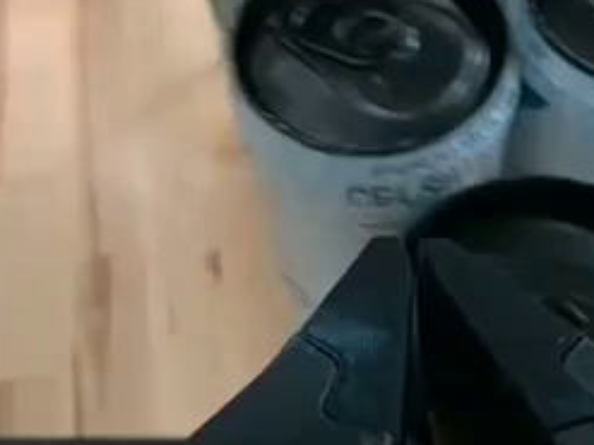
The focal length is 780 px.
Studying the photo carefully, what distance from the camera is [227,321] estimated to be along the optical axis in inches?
17.62

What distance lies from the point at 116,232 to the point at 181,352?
90 mm

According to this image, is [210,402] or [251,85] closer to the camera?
[251,85]

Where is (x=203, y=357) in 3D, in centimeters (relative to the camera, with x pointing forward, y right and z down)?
(44.0, -5.0, 7.2)

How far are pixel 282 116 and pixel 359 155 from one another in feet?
0.056

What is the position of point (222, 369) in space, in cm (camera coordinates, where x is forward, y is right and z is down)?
(43.5, -3.9, 7.8)

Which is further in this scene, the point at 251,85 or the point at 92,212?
the point at 92,212

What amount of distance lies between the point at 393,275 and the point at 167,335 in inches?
14.56

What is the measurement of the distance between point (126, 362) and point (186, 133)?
0.153 m

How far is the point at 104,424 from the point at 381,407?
1.281 feet

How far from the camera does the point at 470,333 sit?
0.078 m

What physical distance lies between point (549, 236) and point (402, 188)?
0.089ft

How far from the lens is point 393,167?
0.135 meters

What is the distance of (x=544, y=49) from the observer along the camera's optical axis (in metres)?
0.144

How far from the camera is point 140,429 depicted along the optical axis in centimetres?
42.5

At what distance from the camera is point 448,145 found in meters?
0.135

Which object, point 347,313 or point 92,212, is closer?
point 347,313

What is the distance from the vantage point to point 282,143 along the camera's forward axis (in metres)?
0.140

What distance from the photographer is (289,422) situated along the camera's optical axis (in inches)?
2.44

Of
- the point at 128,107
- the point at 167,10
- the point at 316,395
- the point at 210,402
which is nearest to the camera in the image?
the point at 316,395

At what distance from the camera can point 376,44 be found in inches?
5.70

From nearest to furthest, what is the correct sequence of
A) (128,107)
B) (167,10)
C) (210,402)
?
1. (210,402)
2. (128,107)
3. (167,10)

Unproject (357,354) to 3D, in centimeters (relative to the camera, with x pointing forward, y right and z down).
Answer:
(7.2, 0.6, 1.2)
